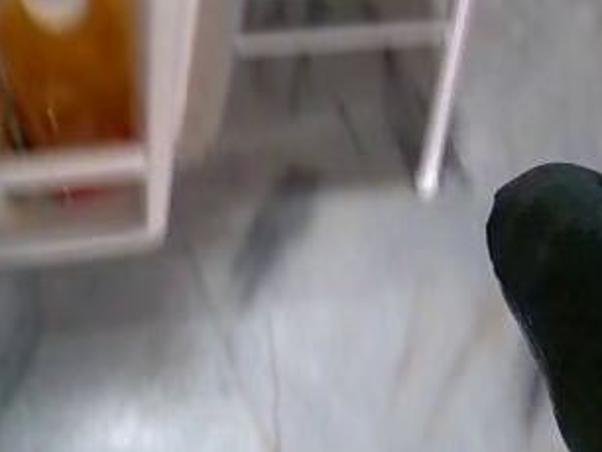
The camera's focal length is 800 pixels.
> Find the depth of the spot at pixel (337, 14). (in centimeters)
90.1 cm
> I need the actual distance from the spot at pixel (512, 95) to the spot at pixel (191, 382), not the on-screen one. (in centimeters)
48.4 cm
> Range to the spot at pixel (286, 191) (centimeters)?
85.1 cm
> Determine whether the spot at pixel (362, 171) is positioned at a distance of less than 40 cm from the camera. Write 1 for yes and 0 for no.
0
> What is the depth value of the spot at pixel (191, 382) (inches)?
30.3 in
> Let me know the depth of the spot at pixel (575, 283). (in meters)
0.088 m
